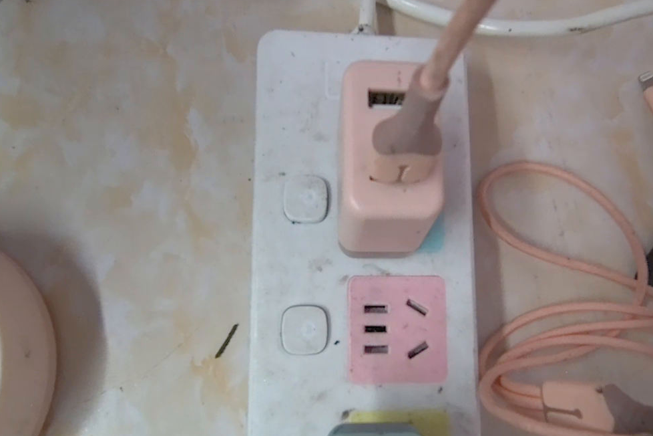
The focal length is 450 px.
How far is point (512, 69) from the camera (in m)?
0.204
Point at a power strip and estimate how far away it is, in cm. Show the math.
Location: (364, 330)
Edges: (251, 307), (476, 313)
Apparent size = √((476 - 251)² + (313 - 307)²) = 225 px
True size ≈ 7.7 cm
Depth = focal length × true size / apparent size = 450 × 7.7 / 225 = 15.4 cm
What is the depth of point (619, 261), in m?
0.197
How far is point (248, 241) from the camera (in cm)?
18.2
